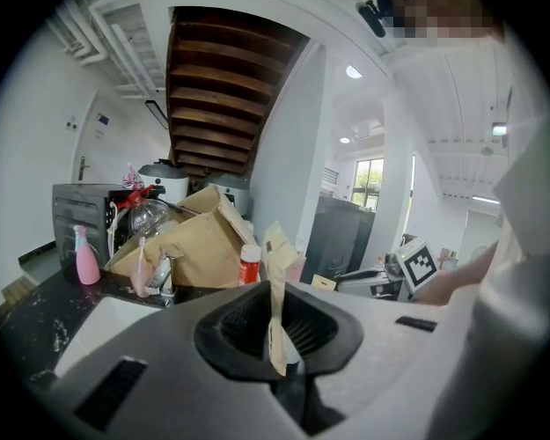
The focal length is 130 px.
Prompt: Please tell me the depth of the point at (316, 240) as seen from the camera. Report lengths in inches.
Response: 39.5 in

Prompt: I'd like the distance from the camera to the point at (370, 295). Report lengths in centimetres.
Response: 19.9 cm

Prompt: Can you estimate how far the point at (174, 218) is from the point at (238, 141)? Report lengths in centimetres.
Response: 165.0 cm

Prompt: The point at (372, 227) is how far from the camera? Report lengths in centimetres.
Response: 113.7 cm

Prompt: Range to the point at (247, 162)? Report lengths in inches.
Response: 86.4 in

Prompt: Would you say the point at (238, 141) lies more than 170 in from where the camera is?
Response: no

